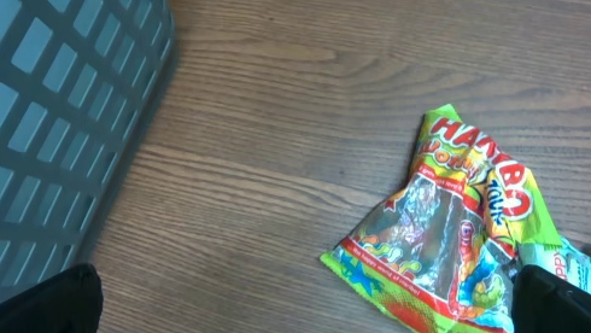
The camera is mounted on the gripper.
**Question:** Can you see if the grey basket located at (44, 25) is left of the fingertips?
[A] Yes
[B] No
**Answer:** A

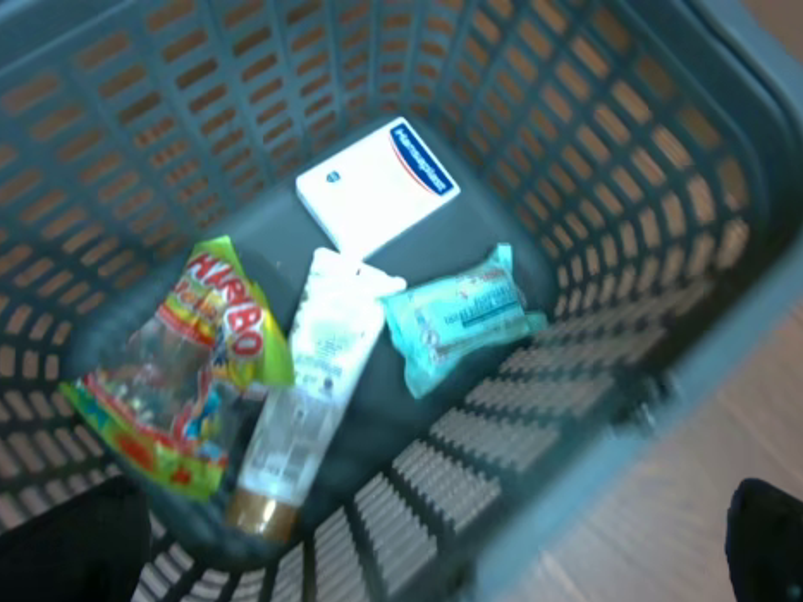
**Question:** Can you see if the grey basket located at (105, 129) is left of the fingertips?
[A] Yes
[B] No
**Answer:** A

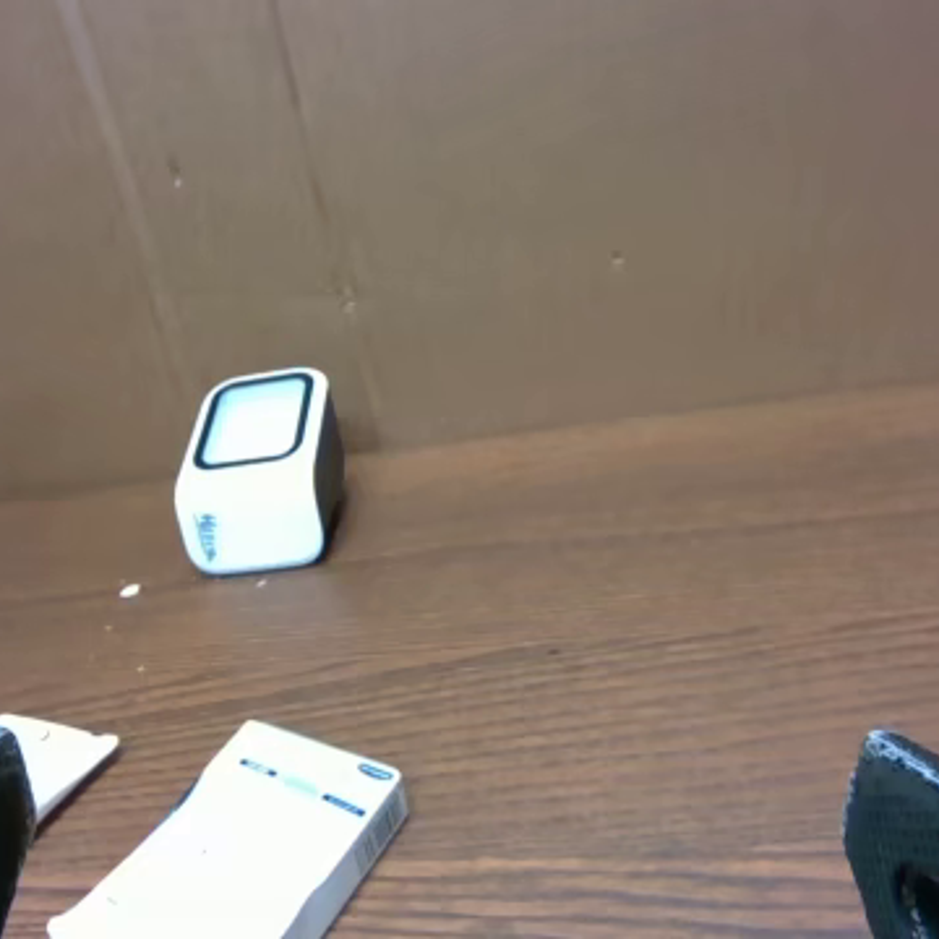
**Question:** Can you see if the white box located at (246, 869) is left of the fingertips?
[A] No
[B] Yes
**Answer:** B

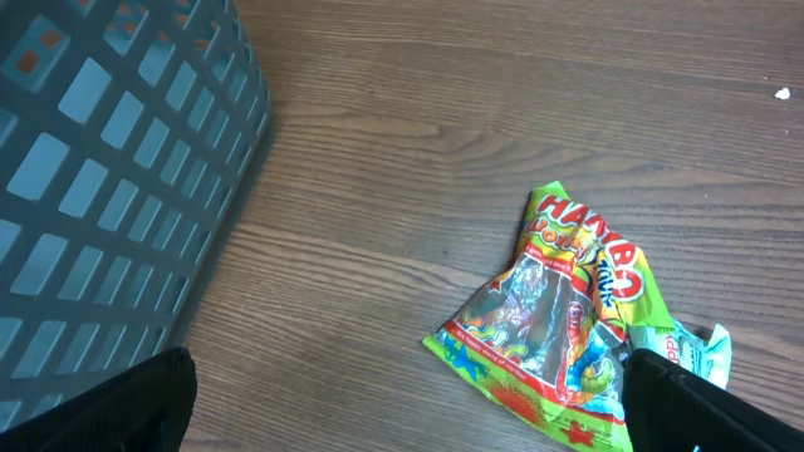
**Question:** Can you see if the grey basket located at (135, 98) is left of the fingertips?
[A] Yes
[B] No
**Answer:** A

